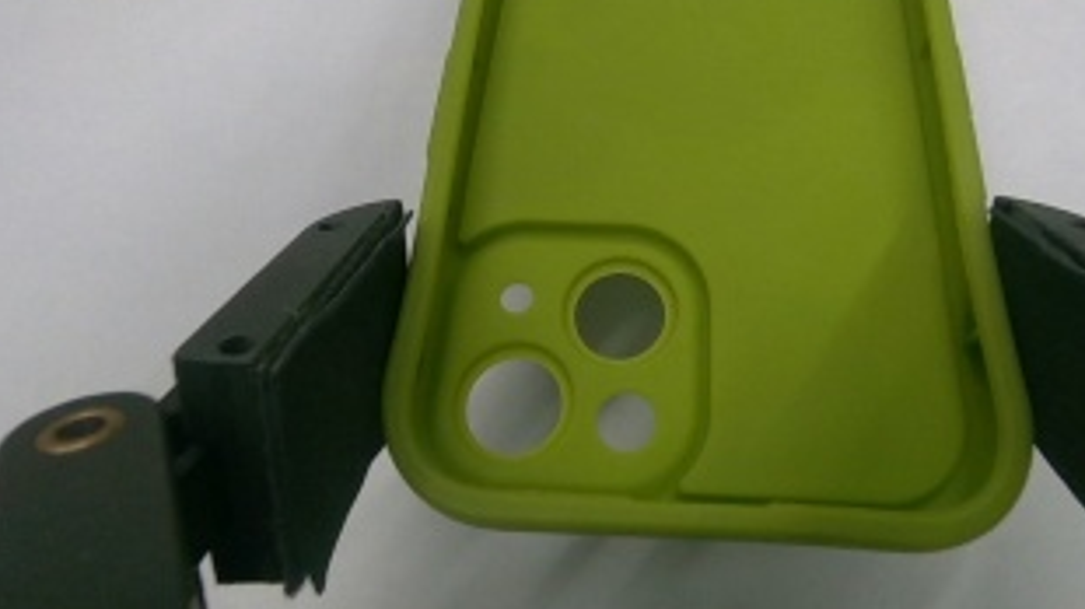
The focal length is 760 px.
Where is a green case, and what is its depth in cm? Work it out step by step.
Location: (701, 288)
Edges: (432, 164), (978, 164)
Apparent size = 978 - 432 = 546 px
Physical size ~ 6.8 cm
Distance = focal length * physical size / apparent size = 760 * 6.8 / 546 = 9.5 cm
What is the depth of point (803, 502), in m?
0.080
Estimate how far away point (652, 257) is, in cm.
9.5
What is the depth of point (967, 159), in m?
0.092
